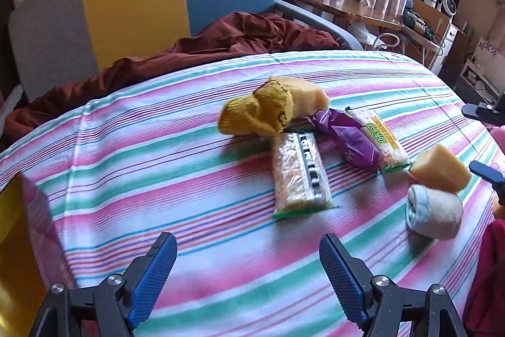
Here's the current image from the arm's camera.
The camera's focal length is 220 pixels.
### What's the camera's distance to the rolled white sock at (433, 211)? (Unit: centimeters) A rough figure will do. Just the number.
15

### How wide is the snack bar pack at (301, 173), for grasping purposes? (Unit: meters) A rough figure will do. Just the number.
0.05

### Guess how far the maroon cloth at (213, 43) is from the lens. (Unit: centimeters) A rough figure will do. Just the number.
43

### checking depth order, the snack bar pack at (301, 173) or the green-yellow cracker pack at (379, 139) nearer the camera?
snack bar pack

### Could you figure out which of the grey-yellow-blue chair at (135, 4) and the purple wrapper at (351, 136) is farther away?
grey-yellow-blue chair

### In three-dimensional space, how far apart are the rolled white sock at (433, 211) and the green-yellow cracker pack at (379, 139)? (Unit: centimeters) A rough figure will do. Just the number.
11

